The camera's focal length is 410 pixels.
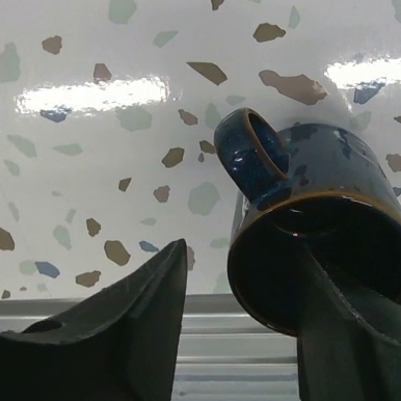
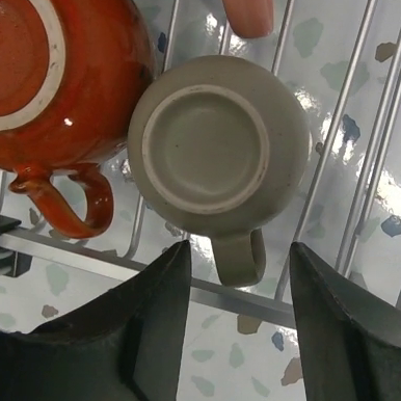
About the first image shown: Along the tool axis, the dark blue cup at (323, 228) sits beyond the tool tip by 21 mm.
